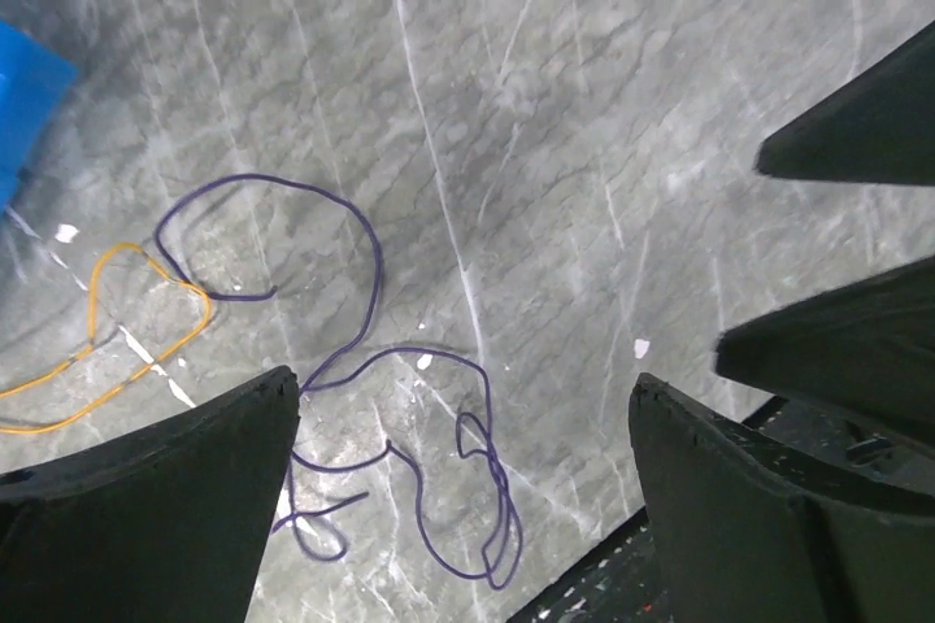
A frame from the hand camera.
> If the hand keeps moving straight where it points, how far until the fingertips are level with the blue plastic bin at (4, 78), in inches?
2.4
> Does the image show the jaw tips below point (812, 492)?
no
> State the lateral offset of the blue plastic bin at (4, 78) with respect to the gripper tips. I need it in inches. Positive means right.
-4.8
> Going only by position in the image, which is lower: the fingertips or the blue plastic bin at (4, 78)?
the fingertips
